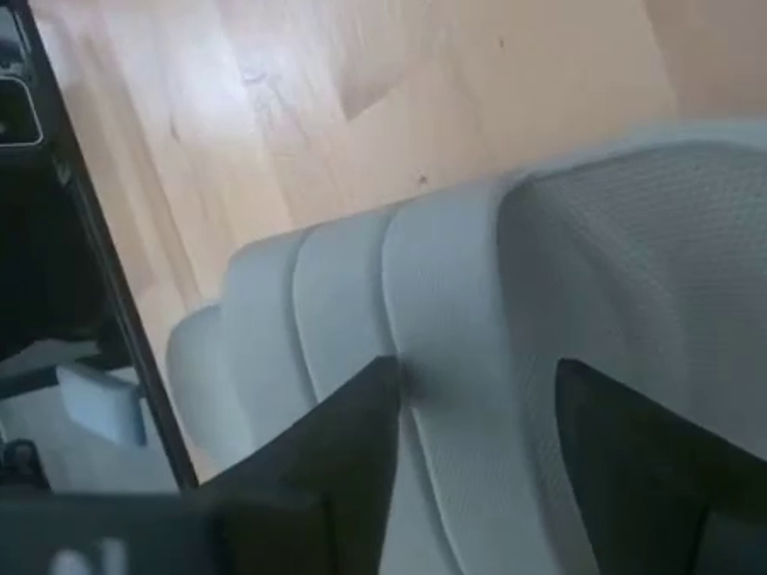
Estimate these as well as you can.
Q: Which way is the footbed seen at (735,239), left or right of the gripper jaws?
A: To reach the footbed seen at (735,239), the hand has to go right.
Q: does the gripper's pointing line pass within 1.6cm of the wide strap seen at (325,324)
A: No.
